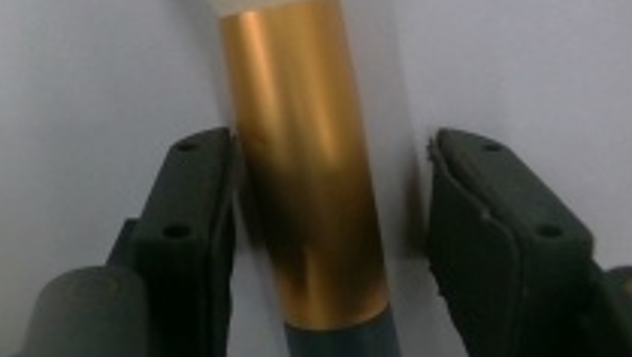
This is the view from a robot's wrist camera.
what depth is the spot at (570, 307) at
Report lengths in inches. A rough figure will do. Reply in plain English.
The estimated depth of the spot at (570, 307) from the camera is 3in.
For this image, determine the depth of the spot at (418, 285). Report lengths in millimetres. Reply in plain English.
Seen from the camera, the spot at (418, 285) lies at a depth of 113mm.
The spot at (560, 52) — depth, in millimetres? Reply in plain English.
The camera sees the spot at (560, 52) at a depth of 107mm.
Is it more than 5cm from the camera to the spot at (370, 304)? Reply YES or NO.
YES.
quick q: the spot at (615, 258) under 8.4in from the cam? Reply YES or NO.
YES.
